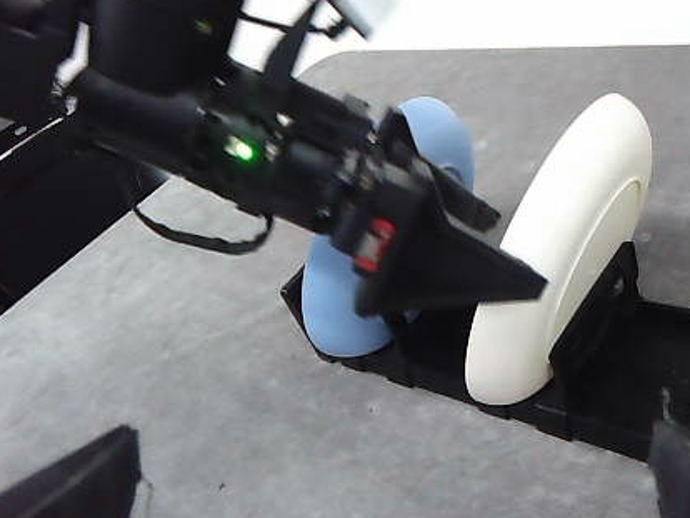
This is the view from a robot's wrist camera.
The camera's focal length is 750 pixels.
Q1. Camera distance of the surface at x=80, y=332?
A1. About 80.9cm

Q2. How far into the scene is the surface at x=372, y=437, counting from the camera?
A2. About 53.5cm

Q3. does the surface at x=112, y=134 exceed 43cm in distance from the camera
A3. No

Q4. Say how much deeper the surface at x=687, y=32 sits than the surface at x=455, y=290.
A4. About 41.9cm

